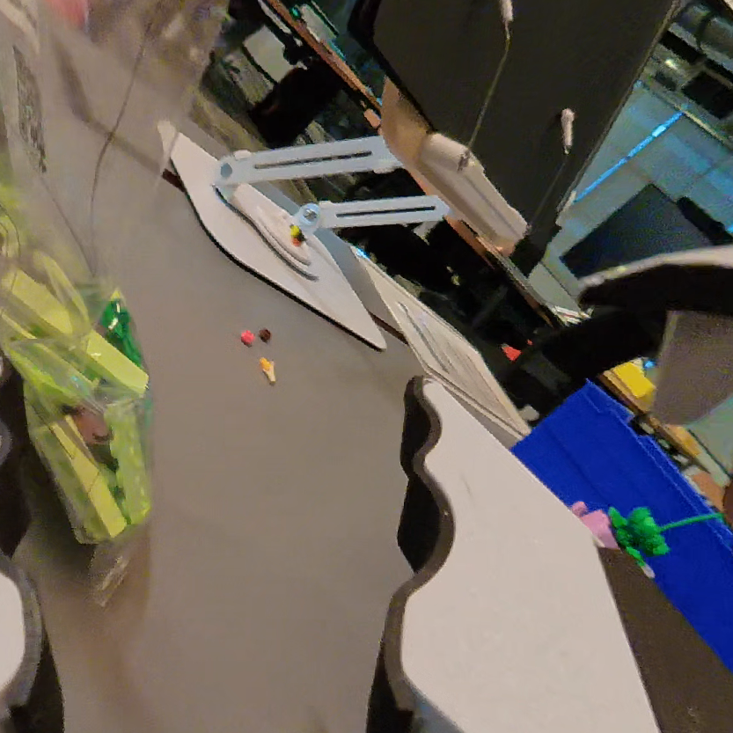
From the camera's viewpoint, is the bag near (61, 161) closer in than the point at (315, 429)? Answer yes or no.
yes
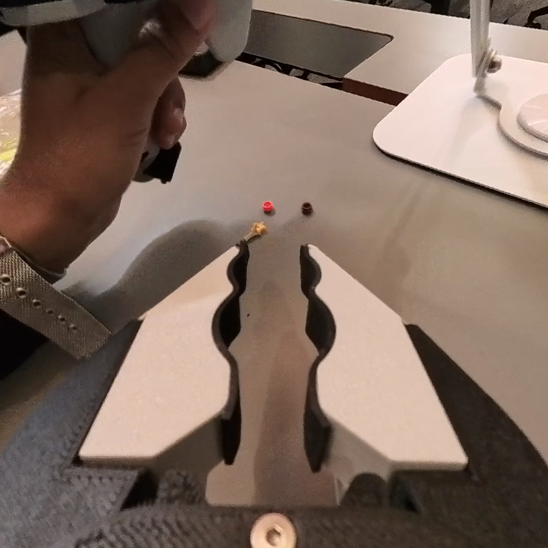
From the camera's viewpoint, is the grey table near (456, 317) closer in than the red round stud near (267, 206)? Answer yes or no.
yes
